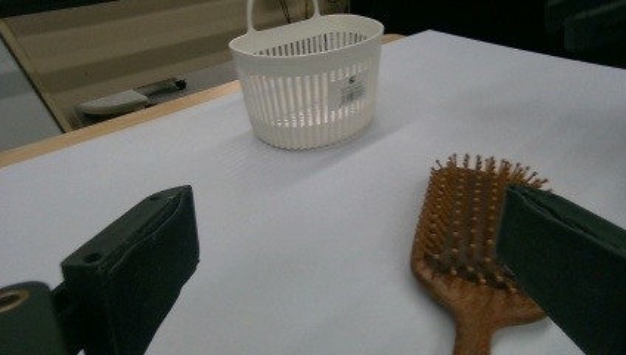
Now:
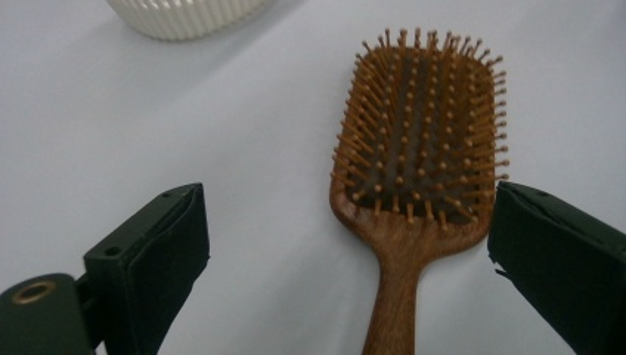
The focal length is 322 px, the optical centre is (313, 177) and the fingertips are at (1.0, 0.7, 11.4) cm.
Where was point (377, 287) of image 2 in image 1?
[454, 340]
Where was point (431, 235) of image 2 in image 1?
[501, 301]
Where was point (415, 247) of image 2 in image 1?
[487, 308]
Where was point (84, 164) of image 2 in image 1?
[211, 223]
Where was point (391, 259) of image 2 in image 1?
[466, 315]
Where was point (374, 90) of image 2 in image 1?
[446, 193]
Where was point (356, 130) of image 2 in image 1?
[433, 214]
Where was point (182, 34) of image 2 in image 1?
[296, 146]
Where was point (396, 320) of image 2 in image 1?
out of view
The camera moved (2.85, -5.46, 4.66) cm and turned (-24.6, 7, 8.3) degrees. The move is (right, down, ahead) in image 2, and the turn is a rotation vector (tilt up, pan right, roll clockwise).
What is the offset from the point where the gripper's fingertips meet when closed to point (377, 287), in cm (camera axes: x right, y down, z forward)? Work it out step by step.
Match in image 1: (454, 340)
Lens distortion: small
Without the rotation = (454, 340) rotated by (24.6, -7, -8.3) degrees = (408, 171)
Disparity in y = 171 − 287 = -116 px
Pixels from centre = 171 − 177 = -6 px
Depth = (focal length × move down − pixels from centre × move ahead) / disparity = (322 × (-5.46) − (-6) × 4.66) / (-116) = (-1758.12 − (-27.96)) / (-116) = -1730.16 / (-116) = 14.9 cm
Right of the camera = (x − centre x) × depth / focal length = (377 − 313) × 14.9 / 322 = 3.0 cm
Down from the camera = (y − centre y) × depth / focal length = (287 − 177) × 14.9 / 322 = 5.1 cm
From the fingertips = (right, down, depth) − fingertips = (3.0, 5.1, 14.9) − (1.0, 0.7, 11.4) = (2.0, 4.4, 3.5) cm
Is that point where the fingertips would close? no
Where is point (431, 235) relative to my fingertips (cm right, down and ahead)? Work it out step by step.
Match in image 1: (501, 301)
Lens distortion: small
Without the rotation = (501, 301) rotated by (24.6, -7, -8.3) degrees = (448, 132)
Disparity in y = 132 − 235 = -103 px
Pixels from centre = 132 − 177 = -45 px
Depth = (focal length × move down − pixels from centre × move ahead) / disparity = (322 × (-5.46) − (-45) × 4.66) / (-103) = (-1758.12 − (-209.7)) / (-103) = -1548.42 / (-103) = 15.0 cm
Right of the camera = (x − centre x) × depth / focal length = (431 − 313) × 15.0 / 322 = 5.5 cm
Down from the camera = (y − centre y) × depth / focal length = (235 − 177) × 15.0 / 322 = 2.7 cm
From the fingertips = (right, down, depth) − fingertips = (5.5, 2.7, 15.0) − (1.0, 0.7, 11.4) = (4.5, 2.0, 3.6) cm
Is that point where the fingertips would close? no
